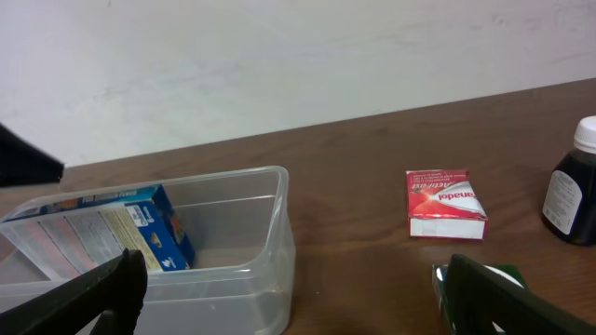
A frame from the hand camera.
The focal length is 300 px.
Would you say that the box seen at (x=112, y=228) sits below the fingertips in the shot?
No.
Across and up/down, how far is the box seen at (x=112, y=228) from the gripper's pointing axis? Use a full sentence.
To line the gripper up with the box seen at (x=112, y=228) in its own frame, it should move 18.2 centimeters left and 10.8 centimeters down.
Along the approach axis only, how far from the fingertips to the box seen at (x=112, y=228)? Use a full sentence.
Counting only the direction the gripper points, the box seen at (x=112, y=228) is ahead of the jaw tips by 17.0 centimeters.
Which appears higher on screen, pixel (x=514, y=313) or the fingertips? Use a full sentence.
The fingertips are higher in the image.
